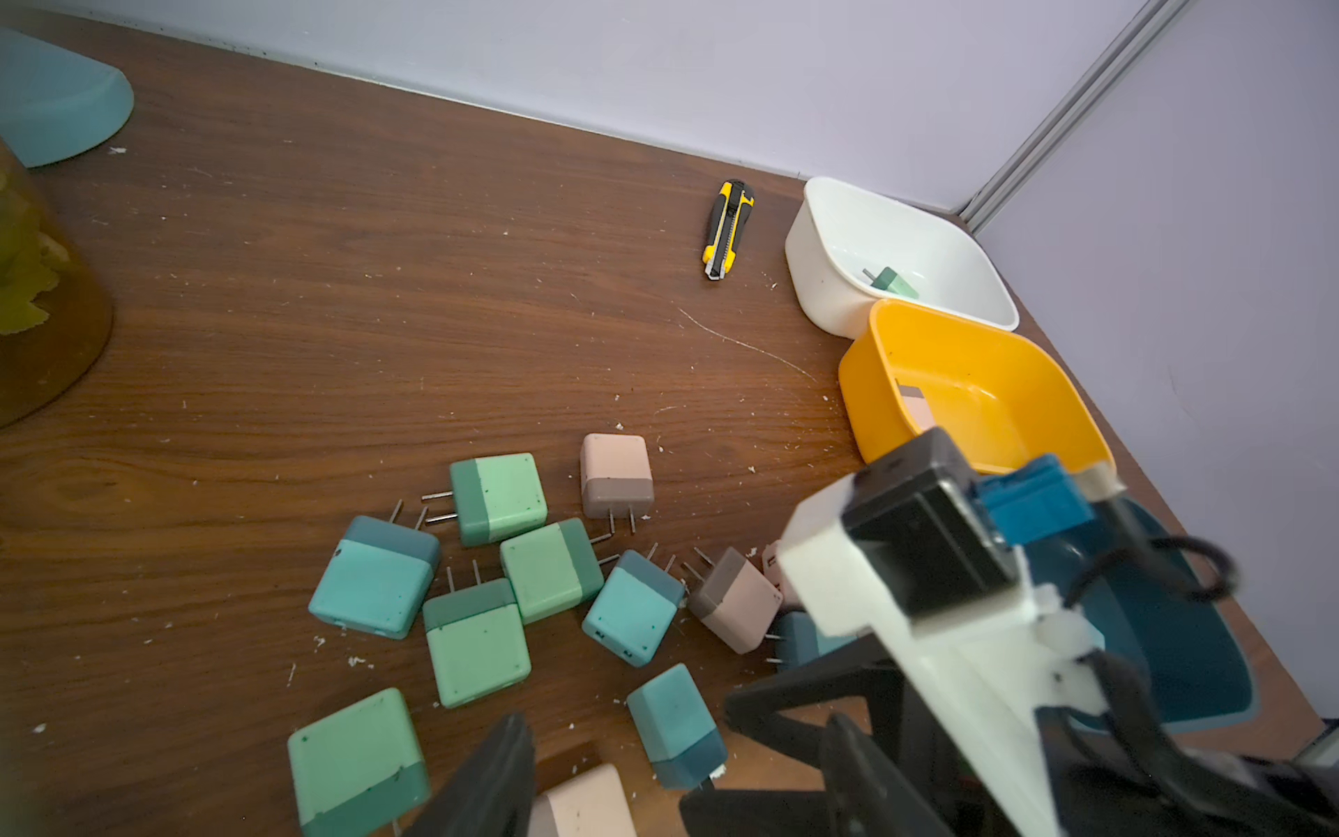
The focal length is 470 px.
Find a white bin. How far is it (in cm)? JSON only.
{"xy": [853, 228], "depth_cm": 54.0}
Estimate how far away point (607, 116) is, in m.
0.522
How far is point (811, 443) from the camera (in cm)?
39.3
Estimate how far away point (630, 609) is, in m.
0.250
